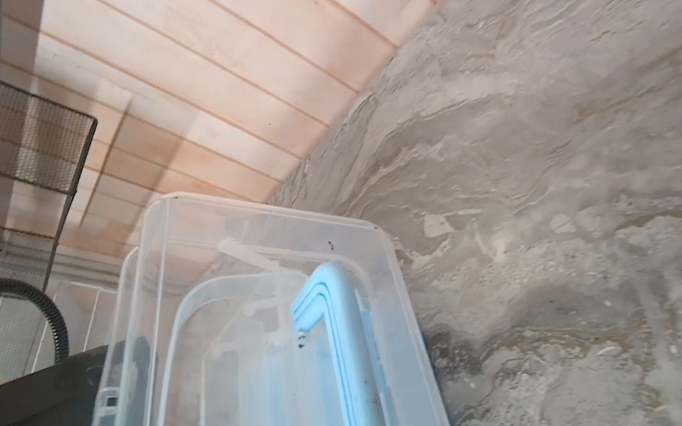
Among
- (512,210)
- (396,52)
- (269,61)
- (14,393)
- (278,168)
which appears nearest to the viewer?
(14,393)

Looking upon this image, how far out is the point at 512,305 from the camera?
0.28 metres

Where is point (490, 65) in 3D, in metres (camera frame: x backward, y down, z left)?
(-0.359, -0.115, -0.125)

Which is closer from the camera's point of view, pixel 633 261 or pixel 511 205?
pixel 633 261

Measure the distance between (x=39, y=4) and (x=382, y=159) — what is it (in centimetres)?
40.0

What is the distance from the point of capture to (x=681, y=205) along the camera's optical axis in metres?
0.22

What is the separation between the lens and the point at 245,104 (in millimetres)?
591

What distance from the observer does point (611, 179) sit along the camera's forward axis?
0.25 meters

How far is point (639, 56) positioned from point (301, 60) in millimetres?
374

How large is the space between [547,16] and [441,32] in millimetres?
121

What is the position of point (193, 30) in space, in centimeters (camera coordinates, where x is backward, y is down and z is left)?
(-50.9, -19.5, 16.9)

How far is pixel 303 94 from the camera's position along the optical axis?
0.58 metres

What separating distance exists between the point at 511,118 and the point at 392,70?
192 millimetres

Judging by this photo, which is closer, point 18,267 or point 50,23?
point 50,23

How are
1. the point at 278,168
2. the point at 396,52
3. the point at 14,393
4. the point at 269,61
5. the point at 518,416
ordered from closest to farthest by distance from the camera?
the point at 14,393
the point at 518,416
the point at 396,52
the point at 269,61
the point at 278,168

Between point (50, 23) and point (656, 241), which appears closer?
point (656, 241)

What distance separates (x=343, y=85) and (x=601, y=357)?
17.14 inches

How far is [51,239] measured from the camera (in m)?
0.78

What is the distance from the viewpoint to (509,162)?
1.038 ft

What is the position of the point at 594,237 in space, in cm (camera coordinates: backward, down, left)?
(-24.8, 1.4, -15.1)

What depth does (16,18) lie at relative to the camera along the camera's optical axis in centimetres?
49.2

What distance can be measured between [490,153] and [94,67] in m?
0.48

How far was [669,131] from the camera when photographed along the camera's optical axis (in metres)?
0.23
